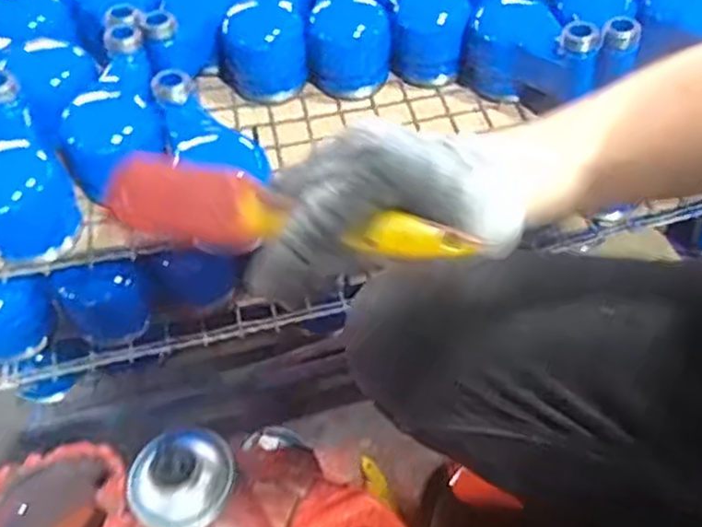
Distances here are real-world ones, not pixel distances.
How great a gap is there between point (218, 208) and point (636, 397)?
286 millimetres

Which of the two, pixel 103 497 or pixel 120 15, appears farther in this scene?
pixel 120 15

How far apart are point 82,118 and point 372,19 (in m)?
0.305

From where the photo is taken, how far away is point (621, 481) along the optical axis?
1.548 feet

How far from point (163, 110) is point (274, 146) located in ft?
0.392

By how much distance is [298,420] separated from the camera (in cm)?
88.9

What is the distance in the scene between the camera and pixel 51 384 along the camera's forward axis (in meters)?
0.736

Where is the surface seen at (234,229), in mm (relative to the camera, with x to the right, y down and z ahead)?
(-53, -15, 350)

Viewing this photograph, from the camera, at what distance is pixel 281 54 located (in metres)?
0.768

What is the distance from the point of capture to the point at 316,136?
77.1 centimetres

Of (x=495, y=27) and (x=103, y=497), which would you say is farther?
(x=495, y=27)

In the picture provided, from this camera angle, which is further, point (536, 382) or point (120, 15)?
point (120, 15)

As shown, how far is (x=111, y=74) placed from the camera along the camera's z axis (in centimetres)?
71.1

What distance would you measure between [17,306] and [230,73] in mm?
322

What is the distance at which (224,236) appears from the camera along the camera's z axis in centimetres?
35.2

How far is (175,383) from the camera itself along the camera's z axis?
848 mm

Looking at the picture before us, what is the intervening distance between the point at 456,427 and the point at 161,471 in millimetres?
183

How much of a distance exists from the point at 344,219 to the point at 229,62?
52.7cm

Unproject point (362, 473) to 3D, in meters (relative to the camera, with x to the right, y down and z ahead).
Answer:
(0.016, 0.244, 0.834)

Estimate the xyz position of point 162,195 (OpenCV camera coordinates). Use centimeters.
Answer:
(-8.5, -3.0, 34.5)

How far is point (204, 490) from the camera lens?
0.444m
